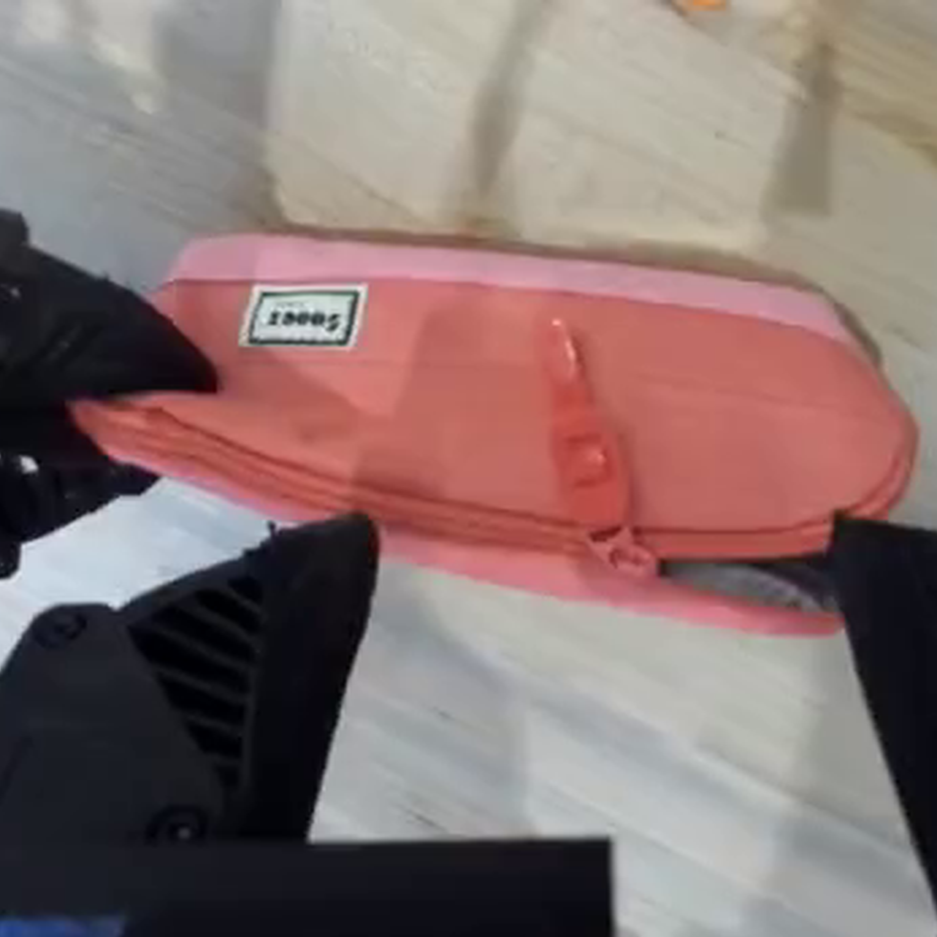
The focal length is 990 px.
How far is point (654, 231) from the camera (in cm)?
30.0
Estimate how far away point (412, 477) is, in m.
0.249
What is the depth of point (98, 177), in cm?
31.8
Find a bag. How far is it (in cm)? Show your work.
Pixel: (605, 431)
Edges: (209, 358), (905, 482)
Size in pixels = sqrt((905 - 209)**2 + (482 - 358)**2) = 707 px
True size ~ 19.6 cm
Distance = focal length * true size / size in pixels = 990 * 19.6 / 707 = 27.4 cm
